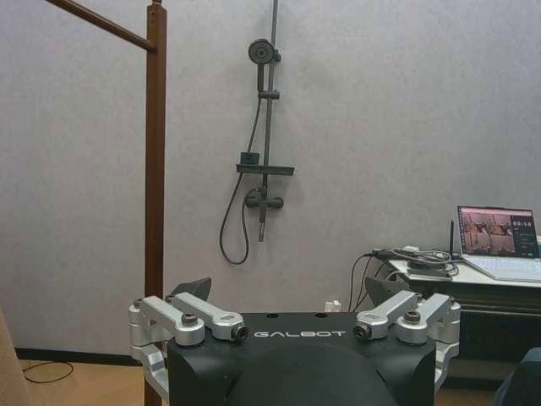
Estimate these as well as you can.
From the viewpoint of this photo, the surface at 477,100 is 5.3 feet away.
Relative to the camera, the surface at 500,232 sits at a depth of 4.8 feet.
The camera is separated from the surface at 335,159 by 5.5 feet.
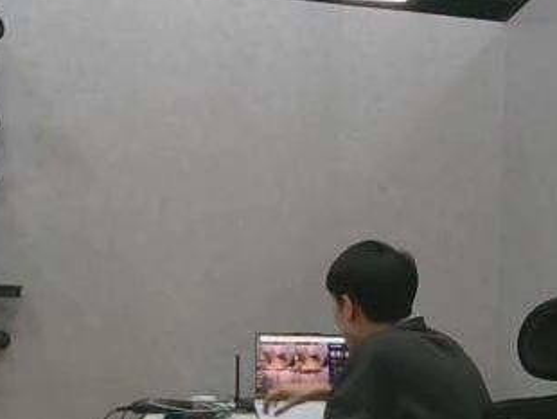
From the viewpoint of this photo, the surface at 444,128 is 8.5 feet away.
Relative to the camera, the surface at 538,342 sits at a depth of 4.0 feet.
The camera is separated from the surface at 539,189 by 7.4 feet.
